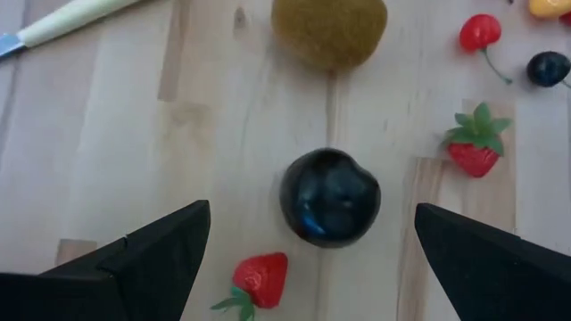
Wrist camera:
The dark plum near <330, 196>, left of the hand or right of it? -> My answer: right.
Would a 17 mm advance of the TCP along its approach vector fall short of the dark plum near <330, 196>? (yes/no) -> yes
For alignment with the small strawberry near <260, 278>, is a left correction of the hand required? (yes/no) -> yes
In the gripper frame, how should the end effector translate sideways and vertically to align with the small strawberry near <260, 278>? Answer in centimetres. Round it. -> Go 3 cm to the left and 6 cm down.
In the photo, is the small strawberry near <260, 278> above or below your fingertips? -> The small strawberry near <260, 278> appears below the fingertips in the photo.
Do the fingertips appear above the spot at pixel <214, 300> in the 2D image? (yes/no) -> Yes.
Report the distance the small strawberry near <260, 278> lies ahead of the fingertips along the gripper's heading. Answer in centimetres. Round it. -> Looks like 3 cm.
